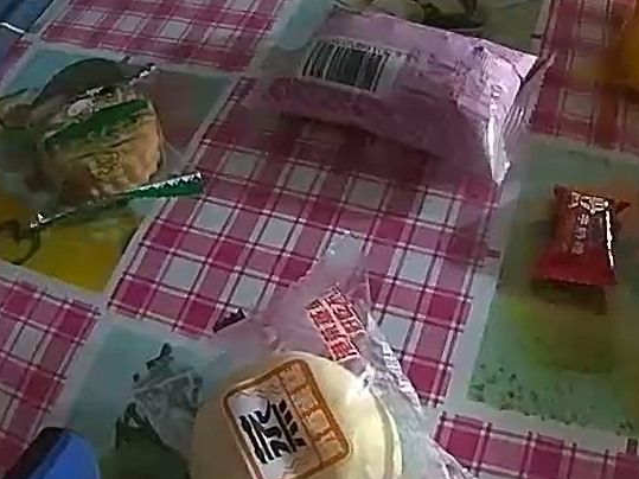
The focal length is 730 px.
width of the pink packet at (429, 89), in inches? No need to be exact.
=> 2 in
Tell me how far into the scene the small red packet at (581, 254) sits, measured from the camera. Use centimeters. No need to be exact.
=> 25 cm
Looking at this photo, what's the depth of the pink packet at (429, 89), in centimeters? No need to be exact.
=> 26 cm
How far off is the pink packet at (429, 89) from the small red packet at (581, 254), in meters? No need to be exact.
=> 0.08 m
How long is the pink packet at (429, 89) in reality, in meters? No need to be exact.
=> 0.09 m
